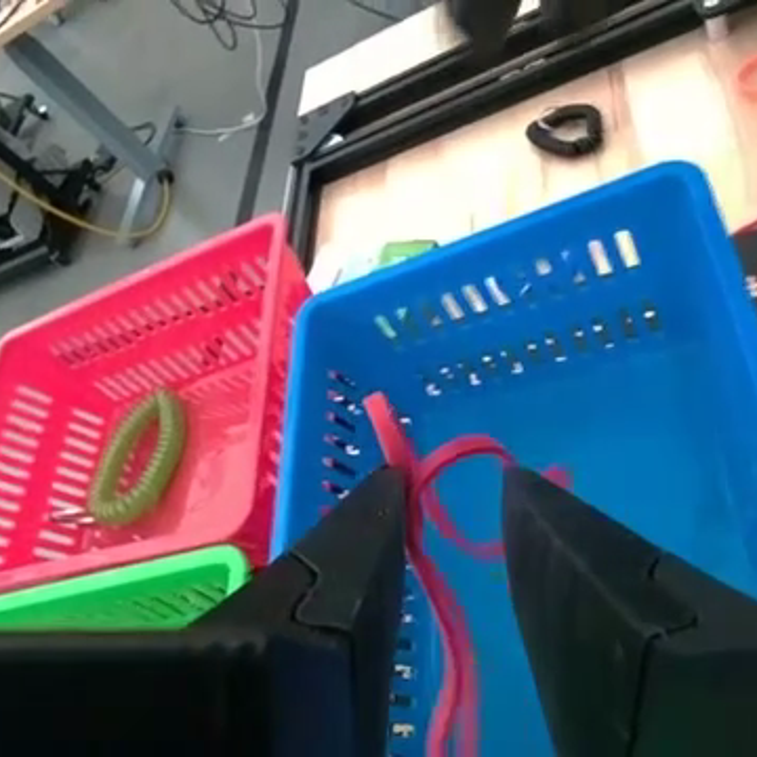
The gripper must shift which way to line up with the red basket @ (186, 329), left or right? Left
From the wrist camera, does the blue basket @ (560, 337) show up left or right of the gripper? Right
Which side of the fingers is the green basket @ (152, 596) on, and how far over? 77mm to the left
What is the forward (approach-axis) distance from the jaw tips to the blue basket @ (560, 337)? 97mm
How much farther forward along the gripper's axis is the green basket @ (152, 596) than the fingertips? 60mm
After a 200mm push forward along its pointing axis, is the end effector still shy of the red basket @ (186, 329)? No
